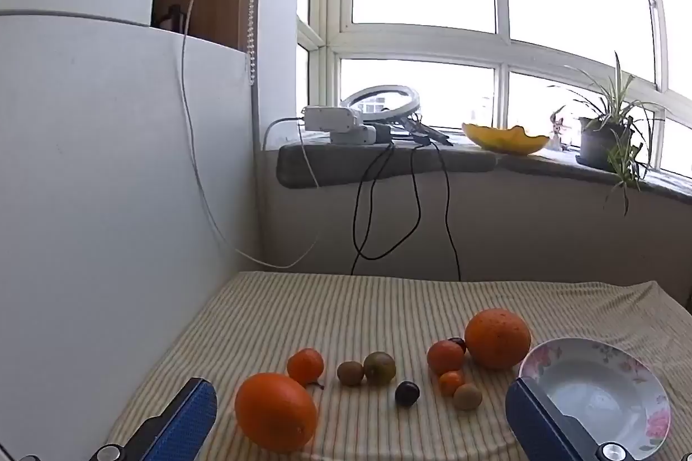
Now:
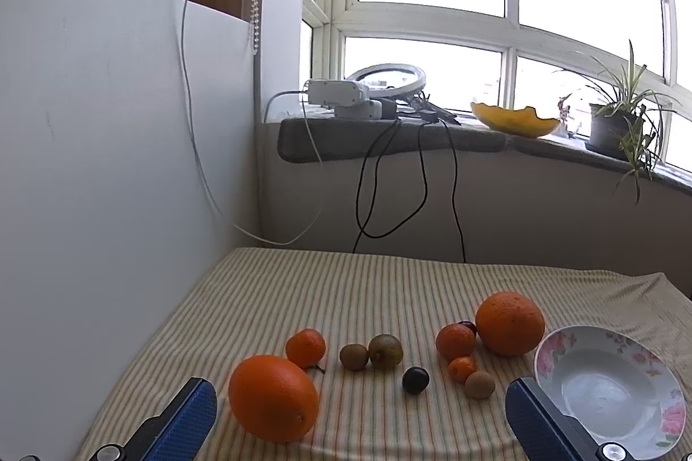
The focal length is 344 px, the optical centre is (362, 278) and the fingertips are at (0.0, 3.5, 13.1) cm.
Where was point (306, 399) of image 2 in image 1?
[306, 412]
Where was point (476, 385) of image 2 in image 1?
[464, 398]
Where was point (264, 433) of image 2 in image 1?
[267, 444]
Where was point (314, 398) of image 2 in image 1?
[314, 411]
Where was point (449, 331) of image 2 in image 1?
[439, 347]
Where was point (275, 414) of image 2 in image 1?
[278, 426]
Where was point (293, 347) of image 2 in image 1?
[293, 365]
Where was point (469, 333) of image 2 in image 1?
[458, 349]
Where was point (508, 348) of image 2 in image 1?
[496, 362]
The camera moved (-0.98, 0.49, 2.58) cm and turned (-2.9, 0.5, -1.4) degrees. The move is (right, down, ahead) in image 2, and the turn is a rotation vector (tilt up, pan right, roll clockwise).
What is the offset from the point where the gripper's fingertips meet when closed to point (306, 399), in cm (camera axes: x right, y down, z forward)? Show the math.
Match in image 1: (306, 412)
Lens distortion: small
With the camera's turn undone = (306, 412) rotated by (2.9, -0.5, 1.4) degrees = (301, 391)
Parallax in y = 391 - 399 = -8 px, too small to triangulate
Depth by eye ~ 23.2 cm
Right of the camera ~ -4.0 cm
Down from the camera ~ 8.6 cm
From the fingertips = (right, down, depth) - fingertips = (-4.0, 8.6, 23.2) - (0.0, 3.5, 13.1) = (-4.0, 5.1, 10.1) cm
Between the fingers? no
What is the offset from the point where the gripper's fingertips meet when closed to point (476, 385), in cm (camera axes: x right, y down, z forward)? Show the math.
Match in image 1: (464, 398)
Lens distortion: small
With the camera's turn undone = (464, 398) rotated by (2.9, -0.5, 1.4) degrees = (456, 381)
Parallax in x = 456 - 476 = -20 px
Pixels from centre = 456 - 362 = 94 px
Depth = (focal length * move right - pixels from centre * move ahead) / parallax = (344 * (-0.98) - 94 * 2.58) / (-20) = (-337.12 - 242.52) / (-20) = -579.64 / (-20) = 29.0 cm
Right of the camera ~ 10.4 cm
Down from the camera ~ 9.7 cm
From the fingertips = (right, down, depth) - fingertips = (10.4, 9.7, 29.0) - (0.0, 3.5, 13.1) = (10.4, 6.2, 15.9) cm
Between the fingers? no
